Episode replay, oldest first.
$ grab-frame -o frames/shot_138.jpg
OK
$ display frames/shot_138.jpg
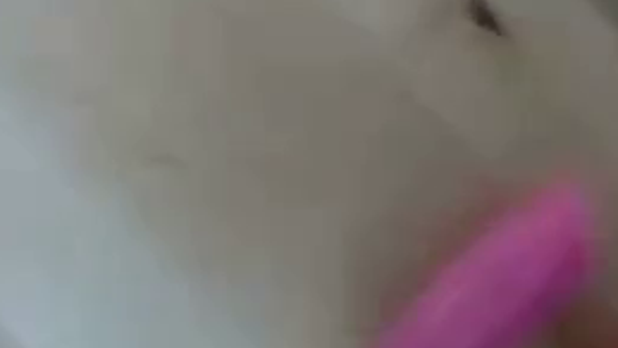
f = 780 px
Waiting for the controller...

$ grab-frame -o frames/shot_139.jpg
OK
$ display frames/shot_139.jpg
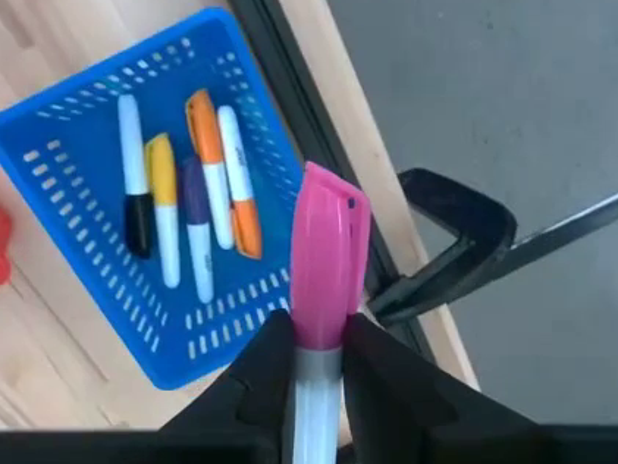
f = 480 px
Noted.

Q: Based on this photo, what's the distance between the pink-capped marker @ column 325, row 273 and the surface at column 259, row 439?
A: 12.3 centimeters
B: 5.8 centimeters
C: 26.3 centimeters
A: B
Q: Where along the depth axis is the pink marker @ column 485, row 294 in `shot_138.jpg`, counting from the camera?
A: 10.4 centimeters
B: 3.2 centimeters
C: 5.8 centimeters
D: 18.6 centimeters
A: A
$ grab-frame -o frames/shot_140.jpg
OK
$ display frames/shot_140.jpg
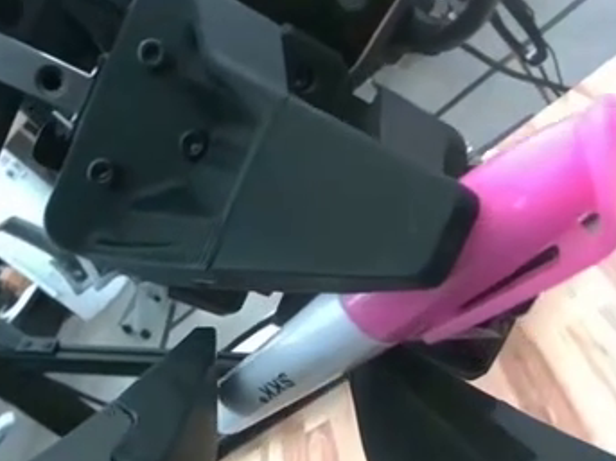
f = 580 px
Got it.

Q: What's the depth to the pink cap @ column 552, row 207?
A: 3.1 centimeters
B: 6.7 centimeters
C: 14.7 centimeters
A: B
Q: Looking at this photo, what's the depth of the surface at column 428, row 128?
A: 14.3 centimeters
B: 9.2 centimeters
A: A
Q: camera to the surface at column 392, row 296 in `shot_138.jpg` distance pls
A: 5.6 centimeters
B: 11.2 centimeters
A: B
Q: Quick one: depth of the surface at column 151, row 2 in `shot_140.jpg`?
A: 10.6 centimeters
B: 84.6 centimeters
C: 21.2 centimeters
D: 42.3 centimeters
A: A
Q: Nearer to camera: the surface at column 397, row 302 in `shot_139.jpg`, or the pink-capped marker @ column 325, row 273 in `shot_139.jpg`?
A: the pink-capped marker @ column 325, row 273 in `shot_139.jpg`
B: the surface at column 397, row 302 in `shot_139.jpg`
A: A
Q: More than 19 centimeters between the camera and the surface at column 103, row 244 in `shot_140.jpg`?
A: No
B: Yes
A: A
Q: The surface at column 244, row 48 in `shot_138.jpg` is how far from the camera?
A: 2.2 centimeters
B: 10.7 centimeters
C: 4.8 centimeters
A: B
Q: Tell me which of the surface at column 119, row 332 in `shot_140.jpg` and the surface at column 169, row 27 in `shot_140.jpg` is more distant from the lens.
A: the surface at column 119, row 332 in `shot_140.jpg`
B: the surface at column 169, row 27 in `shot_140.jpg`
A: A
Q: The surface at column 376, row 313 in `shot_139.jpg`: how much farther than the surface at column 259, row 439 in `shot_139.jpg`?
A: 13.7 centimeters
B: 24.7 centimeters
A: B
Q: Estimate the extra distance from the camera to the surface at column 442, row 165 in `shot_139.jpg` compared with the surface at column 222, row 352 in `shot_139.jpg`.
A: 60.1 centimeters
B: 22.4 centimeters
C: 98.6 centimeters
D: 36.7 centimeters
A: C
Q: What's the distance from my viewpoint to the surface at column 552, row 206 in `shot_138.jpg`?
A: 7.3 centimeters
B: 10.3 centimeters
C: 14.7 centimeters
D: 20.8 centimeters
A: B
